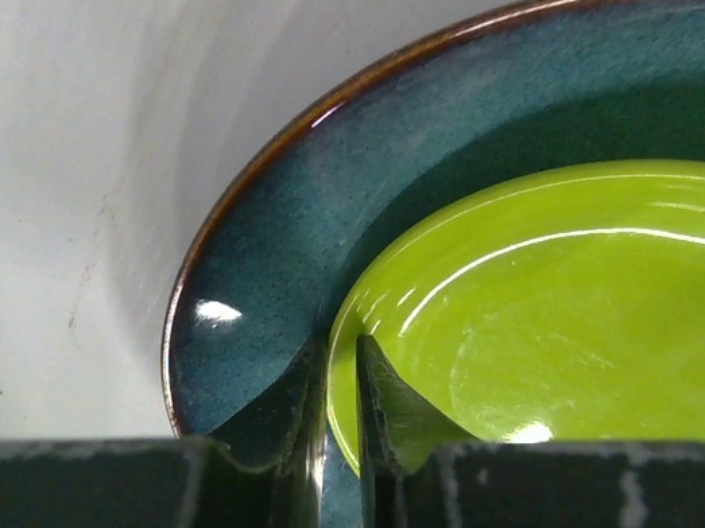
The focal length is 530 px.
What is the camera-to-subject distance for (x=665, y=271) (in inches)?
5.03

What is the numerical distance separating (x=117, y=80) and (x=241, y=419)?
0.09 m

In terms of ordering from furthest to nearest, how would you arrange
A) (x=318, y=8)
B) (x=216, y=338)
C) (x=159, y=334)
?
(x=159, y=334) > (x=216, y=338) > (x=318, y=8)

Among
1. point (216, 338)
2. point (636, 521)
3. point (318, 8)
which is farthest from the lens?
point (216, 338)

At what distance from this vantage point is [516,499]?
3.2 centimetres

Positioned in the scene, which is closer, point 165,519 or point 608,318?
point 165,519

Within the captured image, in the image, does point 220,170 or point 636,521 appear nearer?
point 636,521

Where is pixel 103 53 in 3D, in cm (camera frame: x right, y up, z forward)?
(-5.6, 4.8, 11.8)

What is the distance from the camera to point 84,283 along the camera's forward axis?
15.3cm

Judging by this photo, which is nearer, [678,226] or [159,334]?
[678,226]

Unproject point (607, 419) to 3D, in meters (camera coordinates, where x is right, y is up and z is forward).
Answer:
(0.074, -0.045, 0.151)

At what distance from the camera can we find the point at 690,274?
0.417 feet

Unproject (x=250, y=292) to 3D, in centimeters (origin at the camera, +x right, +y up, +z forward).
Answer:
(-2.5, -0.7, 12.9)

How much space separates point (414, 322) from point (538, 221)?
0.04 m

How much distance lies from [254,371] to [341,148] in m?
0.07

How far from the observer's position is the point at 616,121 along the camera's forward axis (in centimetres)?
11.0

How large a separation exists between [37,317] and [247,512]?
5.65 inches

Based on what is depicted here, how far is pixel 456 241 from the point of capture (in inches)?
5.00

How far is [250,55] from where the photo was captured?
4.69 inches

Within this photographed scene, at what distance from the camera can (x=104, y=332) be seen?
0.16m

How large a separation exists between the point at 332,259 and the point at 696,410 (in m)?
0.11

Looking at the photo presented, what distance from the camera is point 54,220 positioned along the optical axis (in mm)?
141

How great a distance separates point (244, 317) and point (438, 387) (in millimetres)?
60
